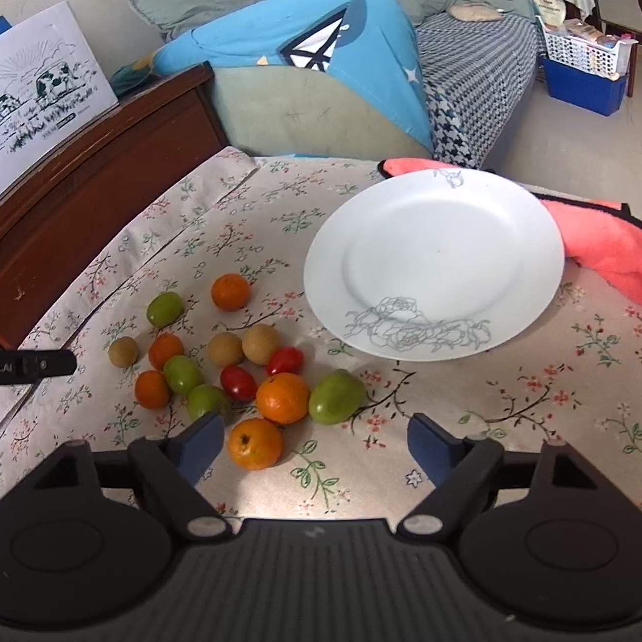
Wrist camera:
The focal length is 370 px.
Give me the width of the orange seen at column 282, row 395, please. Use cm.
Around 3.1cm across.
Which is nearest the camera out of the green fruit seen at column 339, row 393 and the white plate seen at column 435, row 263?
Should be the green fruit.
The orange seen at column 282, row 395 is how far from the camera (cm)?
Roughly 20.8cm.
